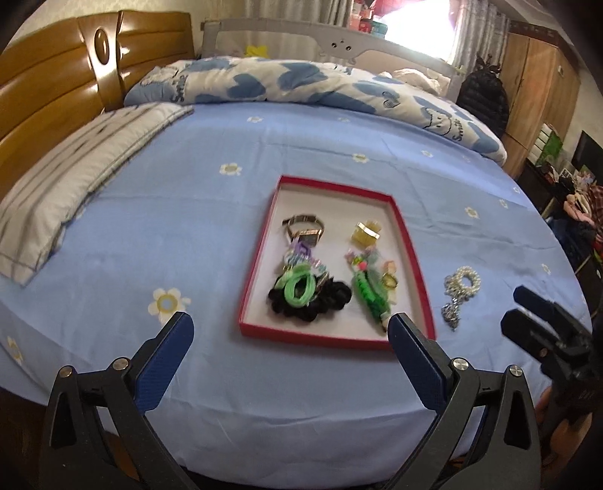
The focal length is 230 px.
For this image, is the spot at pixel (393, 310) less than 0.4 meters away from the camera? yes
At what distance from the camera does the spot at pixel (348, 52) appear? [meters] 1.145 meters
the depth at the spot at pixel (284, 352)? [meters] 0.217 meters
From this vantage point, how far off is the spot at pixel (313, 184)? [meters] 0.415 meters
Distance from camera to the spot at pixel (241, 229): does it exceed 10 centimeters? yes
